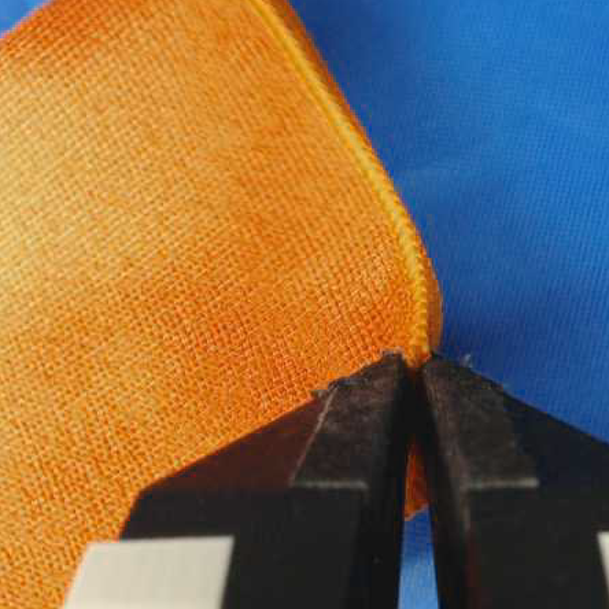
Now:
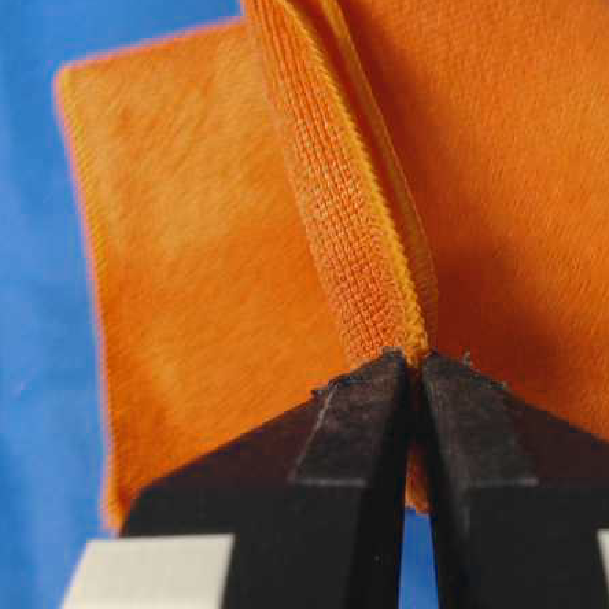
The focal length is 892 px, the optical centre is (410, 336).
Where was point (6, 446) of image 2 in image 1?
out of view
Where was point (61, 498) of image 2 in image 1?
out of view
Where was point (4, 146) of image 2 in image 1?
out of view
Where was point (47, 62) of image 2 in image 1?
out of view
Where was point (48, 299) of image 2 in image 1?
out of view
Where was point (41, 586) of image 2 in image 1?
out of view
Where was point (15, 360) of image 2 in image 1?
out of view
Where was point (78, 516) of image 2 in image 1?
out of view
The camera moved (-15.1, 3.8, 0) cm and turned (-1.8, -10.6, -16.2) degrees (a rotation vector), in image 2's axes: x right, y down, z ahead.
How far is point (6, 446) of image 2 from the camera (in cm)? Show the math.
Match in image 1: out of view, so can't triangulate
Depth ≈ 24.9 cm
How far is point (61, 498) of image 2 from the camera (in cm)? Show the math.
Match in image 1: out of view, so can't triangulate
Depth ≈ 24.3 cm
